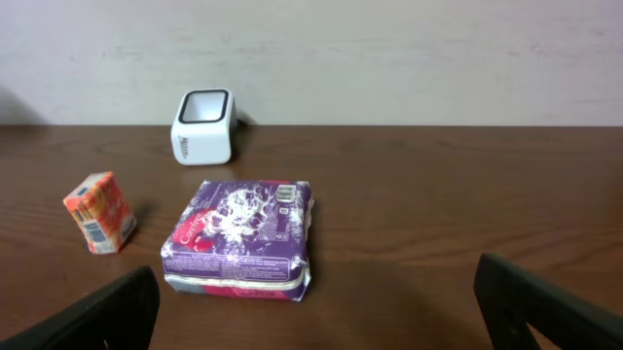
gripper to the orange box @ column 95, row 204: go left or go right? left
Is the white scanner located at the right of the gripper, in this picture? no
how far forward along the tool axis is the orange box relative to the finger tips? about 19.2 cm
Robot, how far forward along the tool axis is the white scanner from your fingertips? about 38.1 cm
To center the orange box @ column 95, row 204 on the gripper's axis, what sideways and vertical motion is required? left: 20.9 cm, down: 8.3 cm
